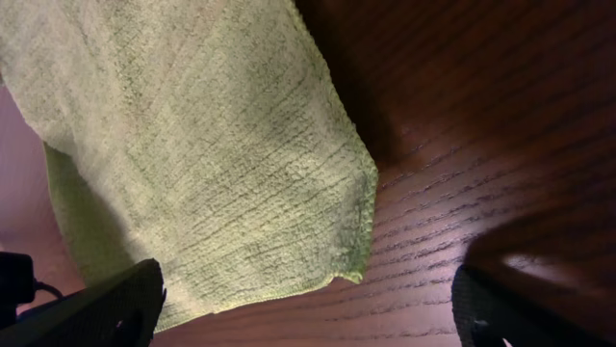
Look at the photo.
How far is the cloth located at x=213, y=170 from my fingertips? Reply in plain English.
Measured at the fingertips, my distance to the cloth located at x=213, y=170 is 7.6 cm.
